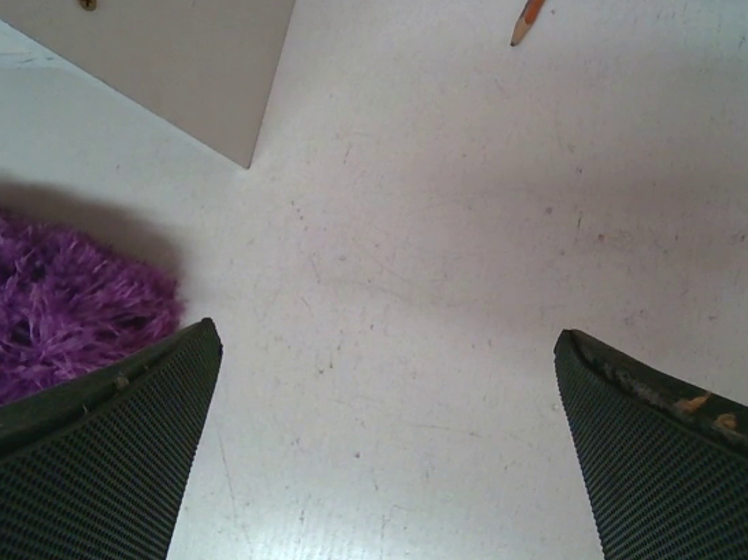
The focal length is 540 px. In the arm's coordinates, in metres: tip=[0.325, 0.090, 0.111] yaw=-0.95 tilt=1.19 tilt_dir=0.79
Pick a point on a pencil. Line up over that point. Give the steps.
Pencil: pixel (519, 36)
Where the gripper would land: (479, 373)
Error right in the image ≈ 0.029 m
Error up in the image ≈ 0.161 m
Image right, in the arm's axes = (cos(yaw), sin(yaw)) = (cos(-0.95), sin(-0.95)) = (0.582, -0.813)
Image up, in the arm's axes = (-sin(yaw), cos(yaw)) = (0.813, 0.582)
Move = error right × image right + error up × image up = 0.029 × (0.582, -0.813) + 0.161 × (0.813, 0.582) = (0.148, 0.070) m
Goal = tip + move = (0.325, 0.090) + (0.148, 0.070) = (0.473, 0.160) m
Length of the move = √(0.148² + 0.070²) = 0.164 m
Already lined up (within 0.02 m)? 0.164 ≥ 0.02, so no
